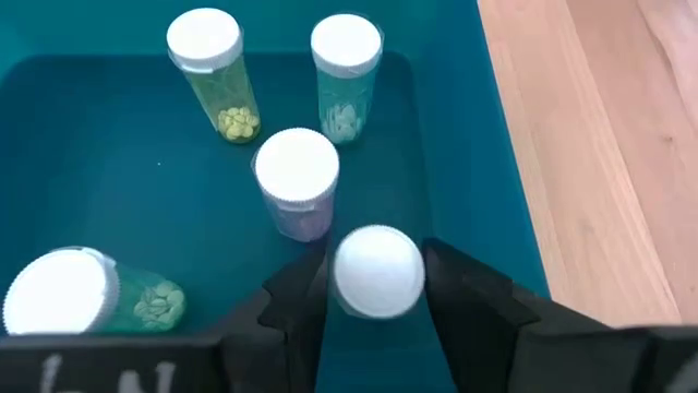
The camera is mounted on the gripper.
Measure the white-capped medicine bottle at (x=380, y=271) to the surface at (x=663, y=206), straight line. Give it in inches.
7.3 inches.
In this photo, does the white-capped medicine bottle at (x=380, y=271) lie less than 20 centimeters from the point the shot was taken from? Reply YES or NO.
YES.
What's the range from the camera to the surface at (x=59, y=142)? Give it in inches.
7.9 inches.
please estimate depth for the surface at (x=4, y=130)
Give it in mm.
202 millimeters.
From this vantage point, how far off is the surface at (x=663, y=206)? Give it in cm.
18.9 centimeters.
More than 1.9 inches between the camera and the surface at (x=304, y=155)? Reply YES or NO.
YES.
